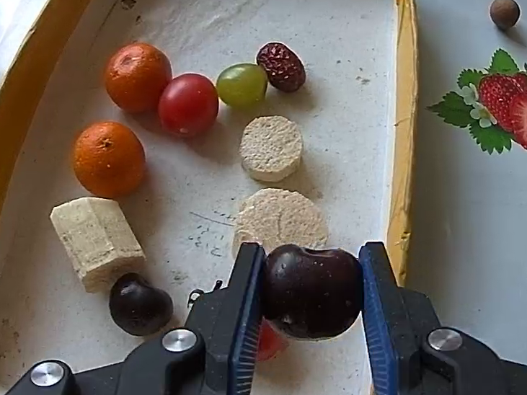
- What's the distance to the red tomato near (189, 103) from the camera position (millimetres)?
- 207 mm
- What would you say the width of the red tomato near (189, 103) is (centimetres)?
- 3.0 cm
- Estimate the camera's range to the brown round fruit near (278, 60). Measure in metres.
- 0.230 m
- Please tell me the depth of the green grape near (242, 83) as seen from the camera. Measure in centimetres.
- 22.1 cm
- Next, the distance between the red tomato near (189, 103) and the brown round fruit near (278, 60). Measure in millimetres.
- 53 mm
